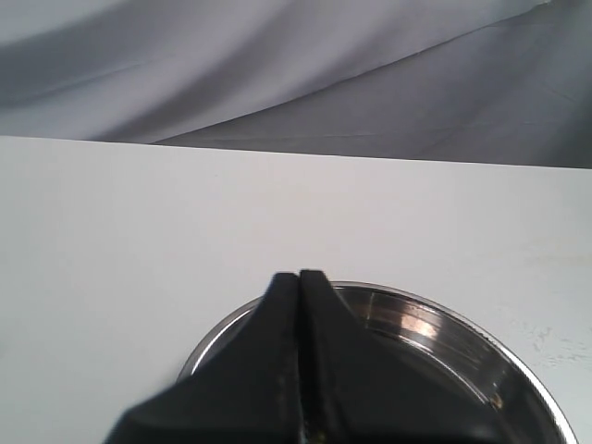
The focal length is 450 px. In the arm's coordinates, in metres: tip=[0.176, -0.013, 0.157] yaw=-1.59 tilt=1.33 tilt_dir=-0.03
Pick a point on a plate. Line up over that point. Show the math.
Plate: at (444, 325)
Spot straight below the gripper: below the image
Offset right in the image ≈ 0.115 m
Offset up in the image ≈ 0.137 m
Image right, in the arm's axes = (cos(yaw), sin(yaw)) = (cos(-1.59), sin(-1.59)) = (-0.019, -1.000)
Image up, in the arm's axes = (-sin(yaw), cos(yaw)) = (1.000, -0.019)
Move = offset right × image right + offset up × image up = 0.115 × (-0.019, -1.000) + 0.137 × (1.000, -0.019) = (0.135, -0.118) m
Goal = tip + move = (0.176, -0.013) + (0.135, -0.118) = (0.311, -0.131) m
Distance to move = √(0.135² + (-0.118)²) = 0.179 m
Already lined up (within 0.02 m)? 0.179 ≥ 0.02, so no
